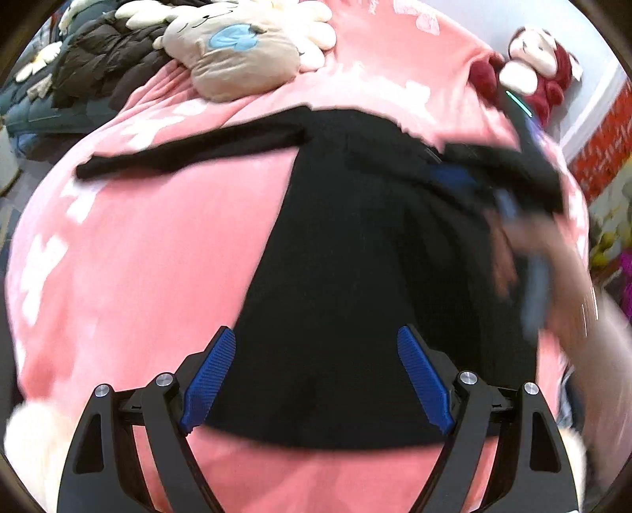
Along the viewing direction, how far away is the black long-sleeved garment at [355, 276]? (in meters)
0.218
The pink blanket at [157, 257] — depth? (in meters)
0.201
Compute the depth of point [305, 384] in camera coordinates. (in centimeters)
16.2
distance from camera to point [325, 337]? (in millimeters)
184
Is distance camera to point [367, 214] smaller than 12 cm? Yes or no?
no
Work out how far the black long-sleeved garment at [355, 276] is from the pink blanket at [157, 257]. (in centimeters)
19.1
